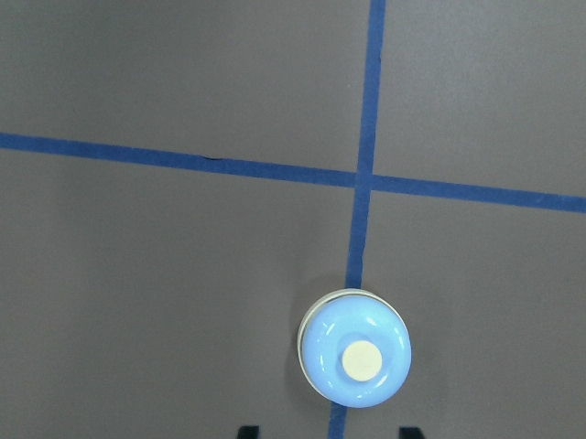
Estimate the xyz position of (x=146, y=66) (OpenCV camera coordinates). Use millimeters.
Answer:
(-94, -97, 269)

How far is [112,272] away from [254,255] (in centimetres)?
8.7

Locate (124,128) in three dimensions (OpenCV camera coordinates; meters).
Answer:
(-0.107, -0.056, 0.266)

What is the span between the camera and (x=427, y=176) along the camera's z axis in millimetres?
262

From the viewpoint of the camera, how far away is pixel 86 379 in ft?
0.83

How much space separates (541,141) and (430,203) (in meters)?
0.08

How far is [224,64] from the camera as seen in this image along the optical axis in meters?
0.27

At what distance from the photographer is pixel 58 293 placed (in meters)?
0.26

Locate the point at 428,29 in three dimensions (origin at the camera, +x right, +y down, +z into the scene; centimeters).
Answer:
(8.7, -12.0, 26.9)

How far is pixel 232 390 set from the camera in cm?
25.3

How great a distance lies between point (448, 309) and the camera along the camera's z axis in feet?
0.84

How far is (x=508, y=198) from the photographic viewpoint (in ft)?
0.85

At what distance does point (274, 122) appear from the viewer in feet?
0.87

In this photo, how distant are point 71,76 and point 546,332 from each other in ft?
1.10

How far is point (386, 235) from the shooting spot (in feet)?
0.85

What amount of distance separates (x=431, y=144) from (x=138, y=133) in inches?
7.23

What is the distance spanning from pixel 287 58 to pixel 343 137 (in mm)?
63

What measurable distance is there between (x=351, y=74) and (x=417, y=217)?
0.10 metres
